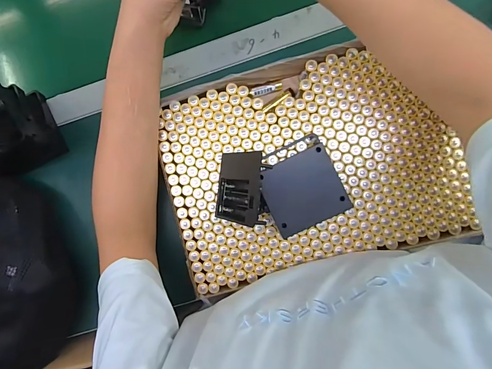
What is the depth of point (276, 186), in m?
0.340
